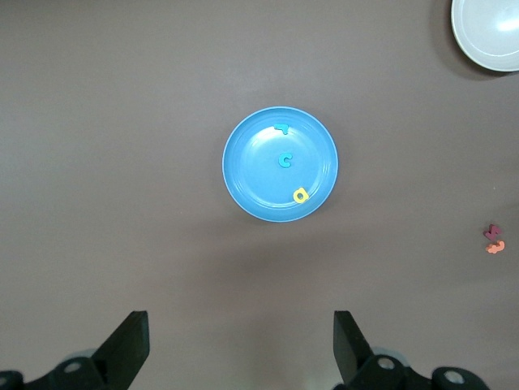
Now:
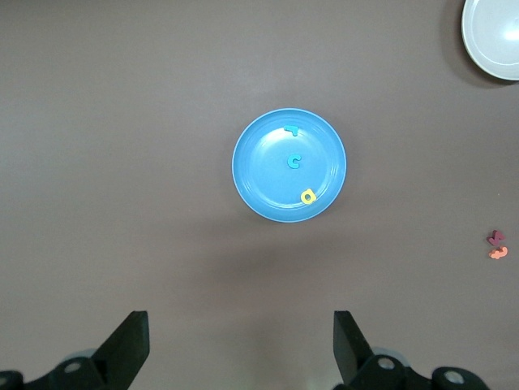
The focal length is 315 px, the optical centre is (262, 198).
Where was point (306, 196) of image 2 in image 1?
[299, 195]
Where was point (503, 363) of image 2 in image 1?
[504, 358]
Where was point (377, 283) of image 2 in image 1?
[373, 281]
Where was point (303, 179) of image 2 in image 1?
[295, 178]
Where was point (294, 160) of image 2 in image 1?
[285, 159]
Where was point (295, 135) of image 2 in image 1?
[285, 133]
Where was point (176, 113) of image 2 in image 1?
[164, 114]
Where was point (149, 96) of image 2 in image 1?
[137, 98]
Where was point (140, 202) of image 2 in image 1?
[131, 206]
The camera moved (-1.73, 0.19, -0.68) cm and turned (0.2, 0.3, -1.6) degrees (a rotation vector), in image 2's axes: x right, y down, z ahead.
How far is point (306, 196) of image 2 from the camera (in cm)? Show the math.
Match in image 1: (299, 195)
Lens distortion: small
With the camera's turn undone = (299, 195) rotated by (-0.2, -0.3, 1.6) degrees = (297, 197)
Shift in x = 297 - 306 = -9 px, too small to triangulate
Depth by eye ~ 56.9 cm
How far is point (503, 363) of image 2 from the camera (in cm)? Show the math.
Match in image 1: (504, 358)
Lens distortion: small
With the camera's turn undone = (504, 358) rotated by (-0.2, -0.3, 1.6) degrees = (497, 365)
Shift in x = 497 - 503 = -6 px, too small to triangulate
Depth by eye ~ 62.8 cm
